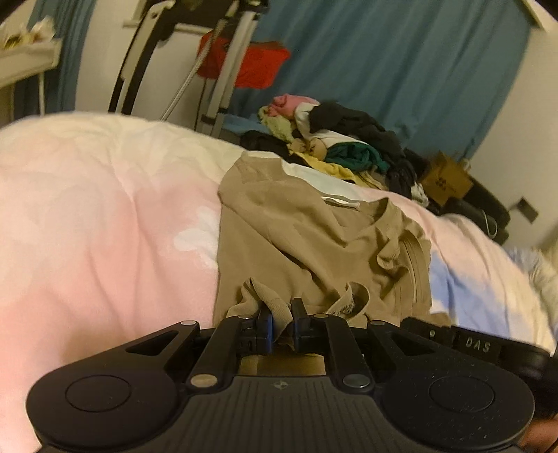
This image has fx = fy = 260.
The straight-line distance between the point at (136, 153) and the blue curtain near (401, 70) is 144.5 cm.
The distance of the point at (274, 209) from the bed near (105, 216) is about 14.9 cm.
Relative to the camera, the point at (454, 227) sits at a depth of 53.1 cm.
